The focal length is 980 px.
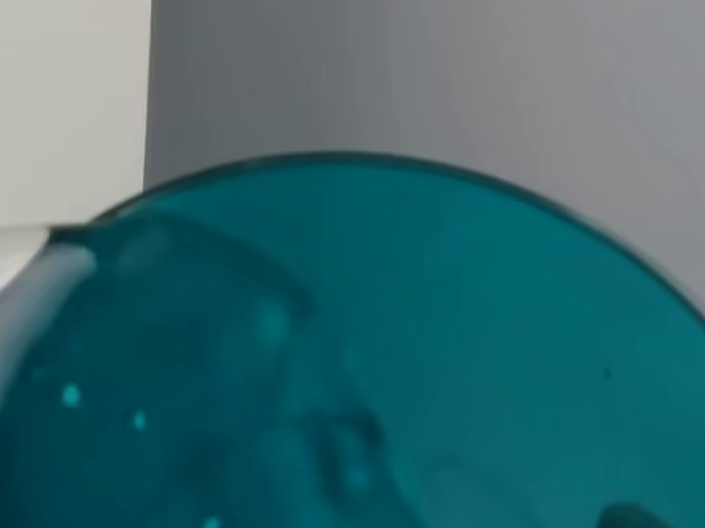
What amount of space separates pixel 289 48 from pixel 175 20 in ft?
0.178

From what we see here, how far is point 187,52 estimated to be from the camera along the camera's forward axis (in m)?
0.431

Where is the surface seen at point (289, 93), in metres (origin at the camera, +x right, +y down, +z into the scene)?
(-0.027, -0.073, 0.423)

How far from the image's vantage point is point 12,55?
11.72 inches

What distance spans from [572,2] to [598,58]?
2.4 centimetres

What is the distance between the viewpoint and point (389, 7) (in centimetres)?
40.8

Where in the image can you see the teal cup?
(339,438)

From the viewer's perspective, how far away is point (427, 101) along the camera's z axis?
0.407 m

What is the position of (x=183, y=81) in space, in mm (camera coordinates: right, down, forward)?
(-75, -81, 433)

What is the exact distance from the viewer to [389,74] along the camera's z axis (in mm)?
410

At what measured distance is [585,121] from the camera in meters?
0.387

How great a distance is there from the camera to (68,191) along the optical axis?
0.324 metres

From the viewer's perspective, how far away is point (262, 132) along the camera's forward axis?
428 millimetres

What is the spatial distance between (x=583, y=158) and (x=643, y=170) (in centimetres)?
2.3

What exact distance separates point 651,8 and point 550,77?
0.141 feet
